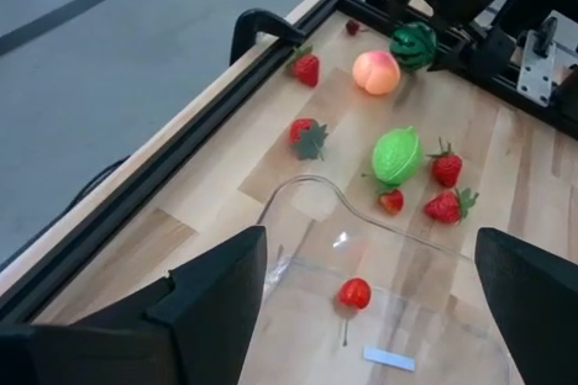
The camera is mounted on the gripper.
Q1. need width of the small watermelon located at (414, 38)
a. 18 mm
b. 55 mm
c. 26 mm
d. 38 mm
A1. b.

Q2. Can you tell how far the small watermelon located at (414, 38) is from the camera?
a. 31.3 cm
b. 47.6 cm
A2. b.

